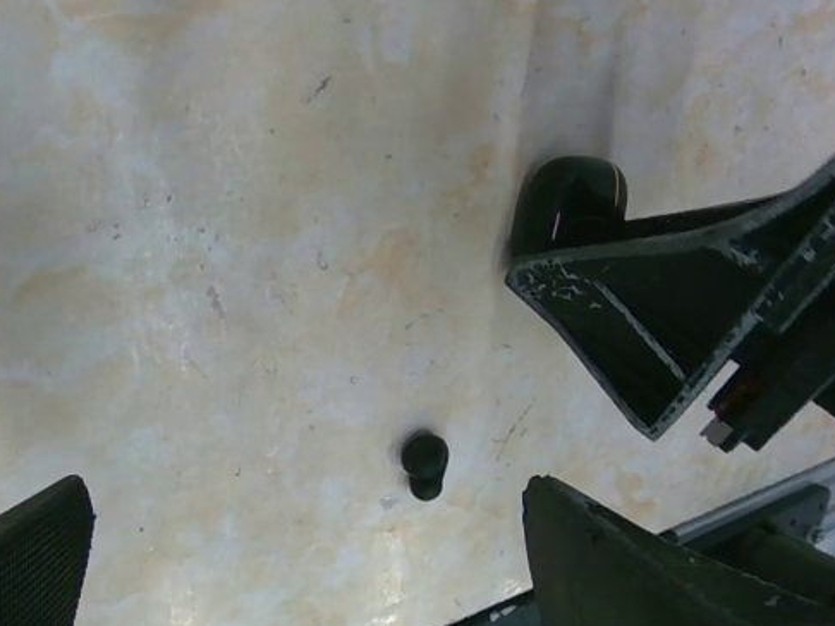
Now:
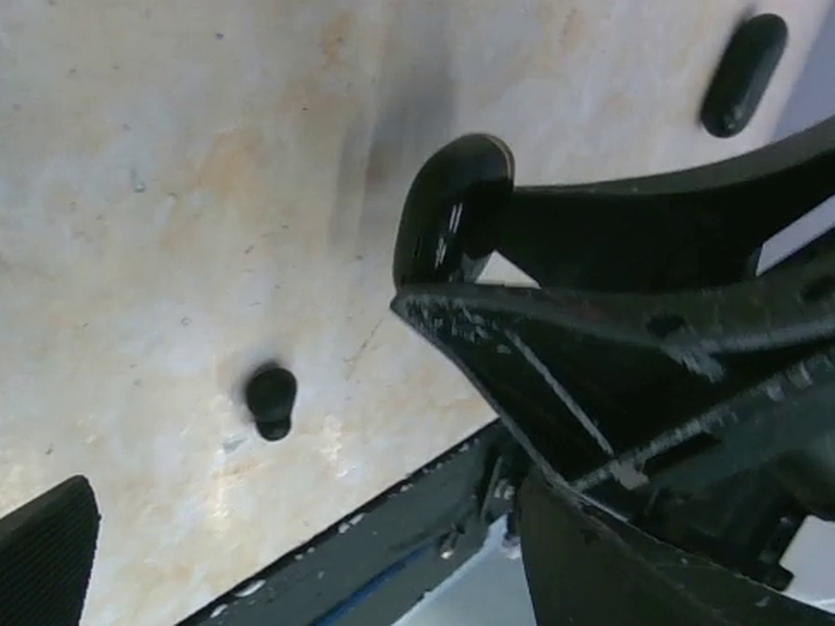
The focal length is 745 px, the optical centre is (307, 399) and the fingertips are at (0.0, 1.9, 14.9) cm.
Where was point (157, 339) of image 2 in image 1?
[330, 391]
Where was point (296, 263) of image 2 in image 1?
[449, 344]
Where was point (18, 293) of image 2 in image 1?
[229, 336]
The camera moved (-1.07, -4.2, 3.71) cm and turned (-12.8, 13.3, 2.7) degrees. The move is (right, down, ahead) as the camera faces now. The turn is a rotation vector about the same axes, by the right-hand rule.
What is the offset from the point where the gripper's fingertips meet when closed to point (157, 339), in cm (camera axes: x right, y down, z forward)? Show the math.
Match in image 1: (330, 391)
Lens distortion: small
Without the rotation = (330, 391) rotated by (12.8, -13.3, -2.7) degrees = (148, 222)
Shift in y = 222 − 339 = -117 px
Pixels from centre = 222 − 399 = -177 px
Depth = (focal length × move down − pixels from centre × move ahead) ÷ shift = (745 × (-4.2) − (-177) × 3.71) ÷ (-117) = (-3129 − (-656.67)) ÷ (-117) = -2472.33 ÷ (-117) = 21.1 cm
Right of the camera = (x − centre x) × depth ÷ focal length = (157 − 307) × 21.1 ÷ 745 = -4.2 cm
Down from the camera = (y − centre y) × depth ÷ focal length = (339 − 399) × 21.1 ÷ 745 = -1.7 cm
From the fingertips = (right, down, depth) − fingertips = (-4.2, -1.7, 21.1) − (0.0, 1.9, 14.9) = (-4.2, -3.6, 6.2) cm
Between the fingers? no
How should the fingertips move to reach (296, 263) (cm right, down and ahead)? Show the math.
Match in image 1: (449, 344)
Lens distortion: small
Without the rotation = (449, 344) rotated by (12.8, -13.3, -2.7) degrees = (269, 170)
Shift in y = 170 − 263 = -93 px
Pixels from centre = 170 − 399 = -229 px
Depth = (focal length × move down − pixels from centre × move ahead) ÷ shift = (745 × (-4.2) − (-229) × 3.71) ÷ (-93) = (-3129 − (-849.59)) ÷ (-93) = -2279.41 ÷ (-93) = 24.5 cm
Right of the camera = (x − centre x) × depth ÷ focal length = (296 − 307) × 24.5 ÷ 745 = -0.4 cm
Down from the camera = (y − centre y) × depth ÷ focal length = (263 − 399) × 24.5 ÷ 745 = -4.5 cm
From the fingertips = (right, down, depth) − fingertips = (-0.4, -4.5, 24.5) − (0.0, 1.9, 14.9) = (-0.4, -6.4, 9.6) cm
Between the fingers? no
